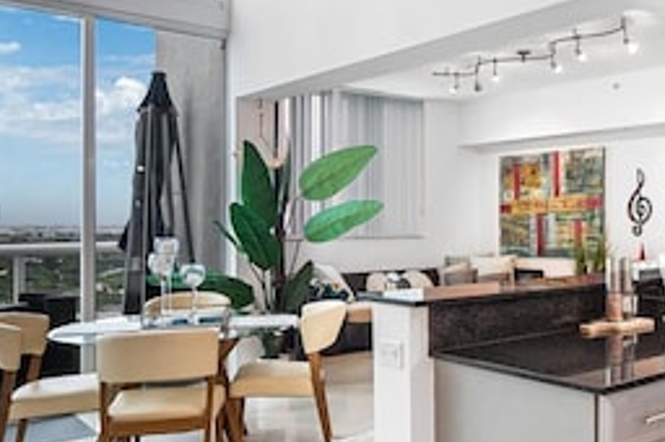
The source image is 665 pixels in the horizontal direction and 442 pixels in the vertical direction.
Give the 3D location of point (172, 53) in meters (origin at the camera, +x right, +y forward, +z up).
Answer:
(-1.20, 6.20, 1.35)

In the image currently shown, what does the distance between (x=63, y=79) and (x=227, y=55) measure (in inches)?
46.8

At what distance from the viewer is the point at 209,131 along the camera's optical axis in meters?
6.17

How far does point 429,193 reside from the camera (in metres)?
7.55

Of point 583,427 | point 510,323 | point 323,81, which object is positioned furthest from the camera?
point 323,81

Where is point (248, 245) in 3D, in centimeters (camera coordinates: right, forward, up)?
(-54, 534, -17)

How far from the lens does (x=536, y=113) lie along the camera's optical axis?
6631 mm

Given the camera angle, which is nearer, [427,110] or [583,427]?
[583,427]

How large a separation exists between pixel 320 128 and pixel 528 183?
7.00 ft

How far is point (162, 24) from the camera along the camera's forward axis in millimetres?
5760

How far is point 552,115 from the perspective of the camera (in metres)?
6.44

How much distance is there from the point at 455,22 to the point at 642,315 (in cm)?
169

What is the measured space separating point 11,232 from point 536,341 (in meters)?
4.00

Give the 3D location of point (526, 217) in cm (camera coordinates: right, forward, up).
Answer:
(201, 715, 4)

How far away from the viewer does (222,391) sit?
3919 mm

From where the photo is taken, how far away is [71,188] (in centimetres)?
544

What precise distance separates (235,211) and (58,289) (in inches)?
50.8

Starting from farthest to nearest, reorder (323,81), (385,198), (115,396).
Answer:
(385,198) > (323,81) > (115,396)

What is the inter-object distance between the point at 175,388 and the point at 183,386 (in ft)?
0.79

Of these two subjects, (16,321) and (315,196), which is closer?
(16,321)

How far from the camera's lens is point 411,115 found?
749 cm

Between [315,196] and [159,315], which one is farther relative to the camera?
[315,196]

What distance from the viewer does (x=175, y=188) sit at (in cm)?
578
